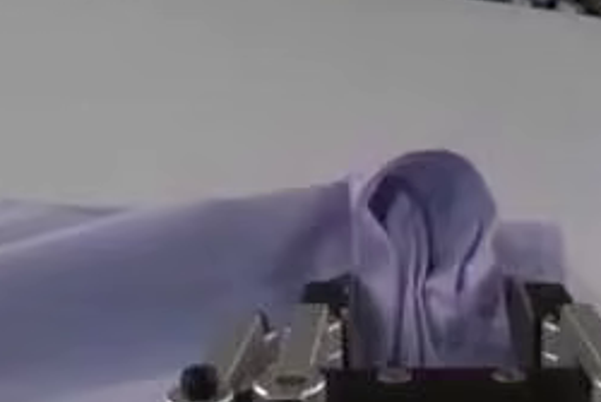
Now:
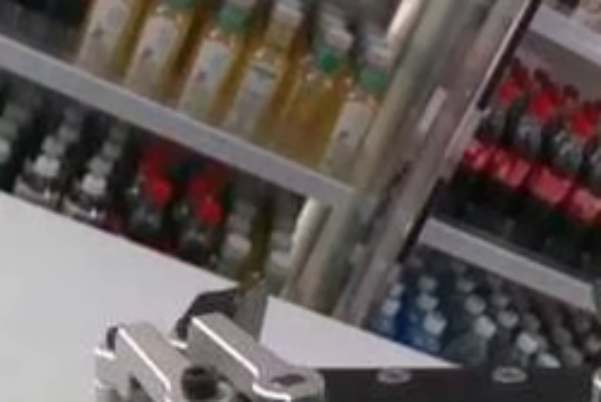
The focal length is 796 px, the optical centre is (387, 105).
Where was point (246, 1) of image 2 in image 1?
out of view
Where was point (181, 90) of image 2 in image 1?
out of view
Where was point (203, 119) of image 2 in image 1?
out of view
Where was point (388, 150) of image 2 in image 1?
out of view
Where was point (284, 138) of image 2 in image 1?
out of view
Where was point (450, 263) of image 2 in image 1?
out of view
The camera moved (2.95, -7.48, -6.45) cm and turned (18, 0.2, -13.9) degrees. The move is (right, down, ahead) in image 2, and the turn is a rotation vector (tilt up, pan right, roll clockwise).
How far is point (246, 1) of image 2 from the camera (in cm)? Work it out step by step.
Same point in image 1: out of view, so can't triangulate
Depth ~ 109.1 cm
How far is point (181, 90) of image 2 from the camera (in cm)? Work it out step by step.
Same point in image 1: out of view, so can't triangulate
Depth ~ 110.6 cm
